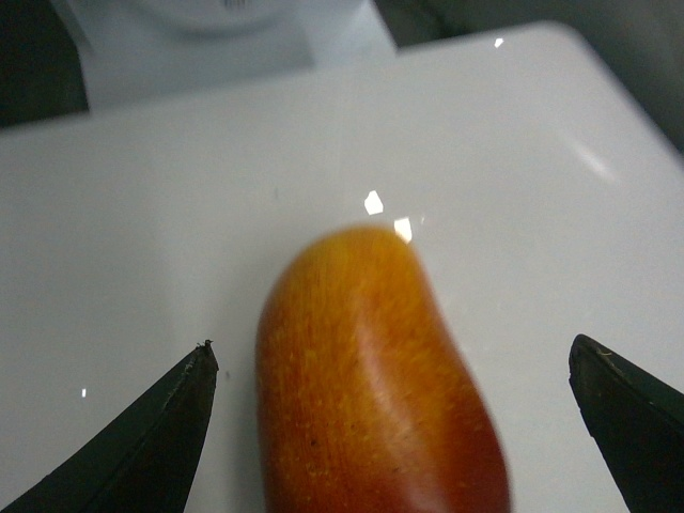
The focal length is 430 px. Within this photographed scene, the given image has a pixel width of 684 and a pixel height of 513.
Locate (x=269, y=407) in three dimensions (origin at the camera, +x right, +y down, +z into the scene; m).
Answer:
(-0.021, 0.036, 0.109)

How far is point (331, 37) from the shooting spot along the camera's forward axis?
243 mm

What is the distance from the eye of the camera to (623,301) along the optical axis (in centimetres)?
18.5

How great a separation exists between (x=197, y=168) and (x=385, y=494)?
14.9cm

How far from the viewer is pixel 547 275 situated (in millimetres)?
187

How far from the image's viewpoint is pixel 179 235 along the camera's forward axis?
17.2 centimetres

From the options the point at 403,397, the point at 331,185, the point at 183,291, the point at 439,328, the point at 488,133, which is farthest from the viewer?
the point at 488,133

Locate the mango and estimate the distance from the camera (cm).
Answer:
[374,386], 10.1 cm

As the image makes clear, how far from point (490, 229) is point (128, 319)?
15.2 centimetres

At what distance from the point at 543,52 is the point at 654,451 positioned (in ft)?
0.740

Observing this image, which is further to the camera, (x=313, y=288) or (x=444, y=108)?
(x=444, y=108)

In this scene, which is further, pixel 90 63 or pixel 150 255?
pixel 90 63

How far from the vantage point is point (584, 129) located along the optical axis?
0.723 feet

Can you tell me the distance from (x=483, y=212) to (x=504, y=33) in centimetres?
11.9

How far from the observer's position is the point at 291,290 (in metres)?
0.122

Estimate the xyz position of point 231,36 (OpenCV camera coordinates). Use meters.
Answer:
(-0.066, -0.127, 0.237)

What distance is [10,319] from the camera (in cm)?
15.2

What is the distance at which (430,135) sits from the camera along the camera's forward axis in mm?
207
